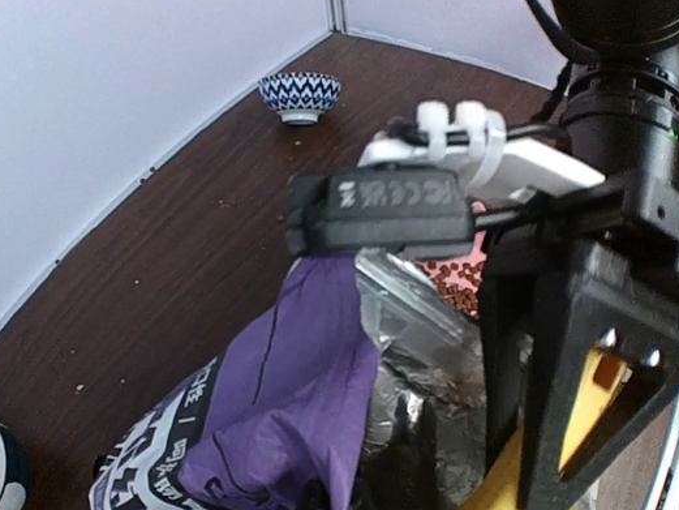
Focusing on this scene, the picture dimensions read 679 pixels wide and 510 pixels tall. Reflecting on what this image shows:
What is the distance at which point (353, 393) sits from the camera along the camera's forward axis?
0.094 metres

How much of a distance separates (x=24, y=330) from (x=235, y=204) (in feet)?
1.043

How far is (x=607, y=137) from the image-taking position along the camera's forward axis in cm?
12.6

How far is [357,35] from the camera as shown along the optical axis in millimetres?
820

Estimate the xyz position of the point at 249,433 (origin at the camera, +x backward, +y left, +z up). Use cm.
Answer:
(-10.7, 2.4, -4.7)

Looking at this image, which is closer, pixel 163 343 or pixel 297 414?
pixel 297 414

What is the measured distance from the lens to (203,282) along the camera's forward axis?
0.461m

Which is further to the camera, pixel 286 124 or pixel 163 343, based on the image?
pixel 286 124

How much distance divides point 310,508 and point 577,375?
0.080m

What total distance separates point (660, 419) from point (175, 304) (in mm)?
507

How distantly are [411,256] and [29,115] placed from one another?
0.524 m

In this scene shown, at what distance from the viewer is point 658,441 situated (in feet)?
1.002

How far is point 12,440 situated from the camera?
0.312 m

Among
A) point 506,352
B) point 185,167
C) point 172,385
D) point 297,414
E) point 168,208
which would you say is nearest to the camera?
point 297,414

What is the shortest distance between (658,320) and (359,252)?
90 mm

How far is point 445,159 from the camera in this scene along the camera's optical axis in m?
0.114

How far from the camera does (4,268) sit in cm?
45.8

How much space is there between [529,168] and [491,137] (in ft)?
0.052

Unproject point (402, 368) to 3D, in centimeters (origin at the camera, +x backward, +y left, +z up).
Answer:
(-19.1, -2.8, -5.1)

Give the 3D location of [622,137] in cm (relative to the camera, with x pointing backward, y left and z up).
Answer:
(-12.3, -9.4, 4.0)

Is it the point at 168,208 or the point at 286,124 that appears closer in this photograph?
the point at 168,208

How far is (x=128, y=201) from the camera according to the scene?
21.98 inches

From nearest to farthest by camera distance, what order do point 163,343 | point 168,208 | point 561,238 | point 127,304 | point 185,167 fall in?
point 561,238
point 163,343
point 127,304
point 168,208
point 185,167
